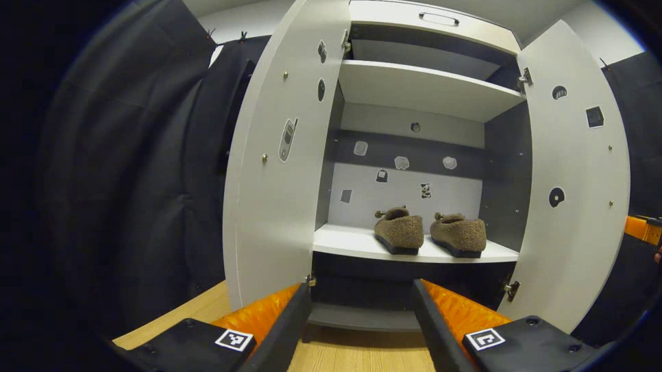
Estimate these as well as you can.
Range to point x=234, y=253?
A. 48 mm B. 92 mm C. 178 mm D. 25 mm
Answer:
C.
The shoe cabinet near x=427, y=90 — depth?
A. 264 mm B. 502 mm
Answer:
B.
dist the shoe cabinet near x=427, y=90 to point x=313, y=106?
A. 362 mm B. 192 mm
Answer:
A.
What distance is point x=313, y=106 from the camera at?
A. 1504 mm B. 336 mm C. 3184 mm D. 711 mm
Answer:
B.
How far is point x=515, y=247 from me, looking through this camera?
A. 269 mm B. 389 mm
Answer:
B.
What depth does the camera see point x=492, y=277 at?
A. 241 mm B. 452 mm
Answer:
B.
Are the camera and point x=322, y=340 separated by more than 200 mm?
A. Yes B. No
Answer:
A.
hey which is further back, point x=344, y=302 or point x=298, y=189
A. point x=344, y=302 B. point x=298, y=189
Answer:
A.
